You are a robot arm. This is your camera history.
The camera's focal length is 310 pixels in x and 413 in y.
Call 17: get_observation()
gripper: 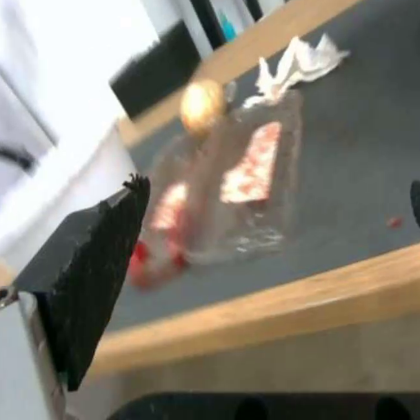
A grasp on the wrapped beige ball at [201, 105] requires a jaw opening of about 2.9 inches.
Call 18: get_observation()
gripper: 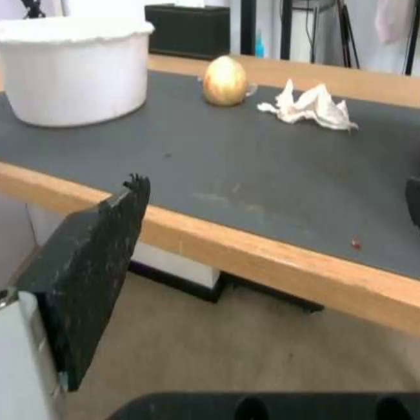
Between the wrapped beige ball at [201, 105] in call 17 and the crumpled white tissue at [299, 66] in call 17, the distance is 6.0 inches.
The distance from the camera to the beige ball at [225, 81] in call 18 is 20.3 inches.
